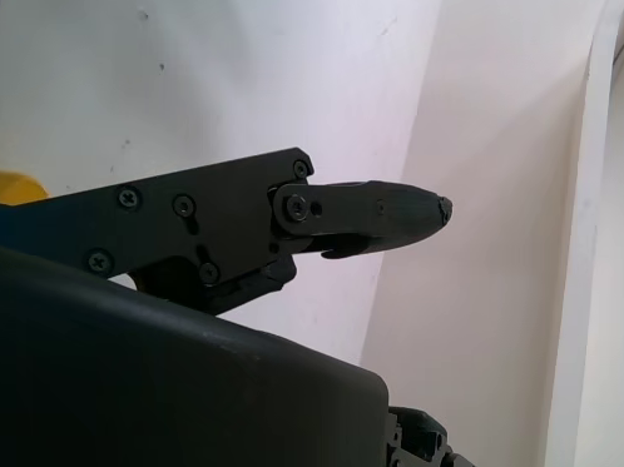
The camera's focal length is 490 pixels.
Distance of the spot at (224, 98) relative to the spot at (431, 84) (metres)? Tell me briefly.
Somewhere around 0.520 m.
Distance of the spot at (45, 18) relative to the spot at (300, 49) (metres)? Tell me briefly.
Somewhere around 0.230 m.
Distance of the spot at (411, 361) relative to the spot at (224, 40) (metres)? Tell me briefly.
Somewhere around 0.462 m.
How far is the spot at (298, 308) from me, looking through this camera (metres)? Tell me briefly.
That's 0.469 m.
